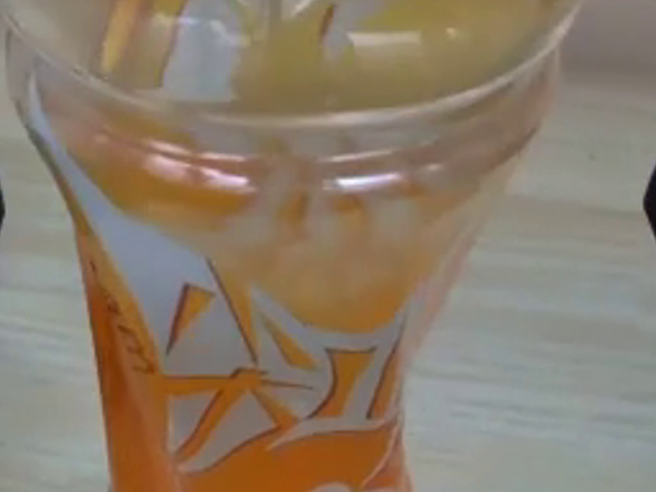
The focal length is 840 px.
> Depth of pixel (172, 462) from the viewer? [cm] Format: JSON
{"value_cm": 12.5}
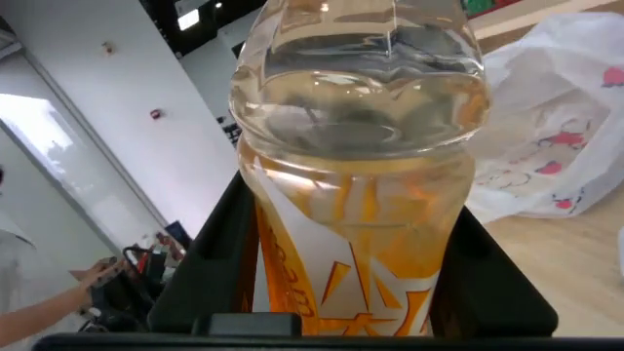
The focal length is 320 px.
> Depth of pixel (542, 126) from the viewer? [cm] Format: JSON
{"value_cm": 54.7}
